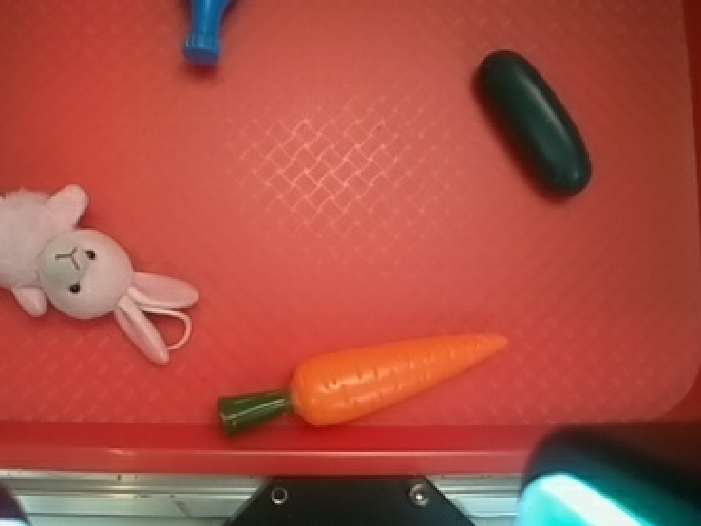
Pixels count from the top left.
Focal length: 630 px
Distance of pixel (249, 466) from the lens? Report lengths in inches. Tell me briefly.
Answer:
10.4 inches, roughly.
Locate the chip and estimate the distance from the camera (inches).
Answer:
I can't spot any chip.
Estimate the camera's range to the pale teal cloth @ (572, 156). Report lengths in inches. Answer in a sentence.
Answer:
I don't see the pale teal cloth anywhere in the frame.
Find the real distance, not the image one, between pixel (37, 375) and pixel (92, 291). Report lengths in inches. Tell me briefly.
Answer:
Around 2.3 inches.
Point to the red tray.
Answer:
(700, 90)
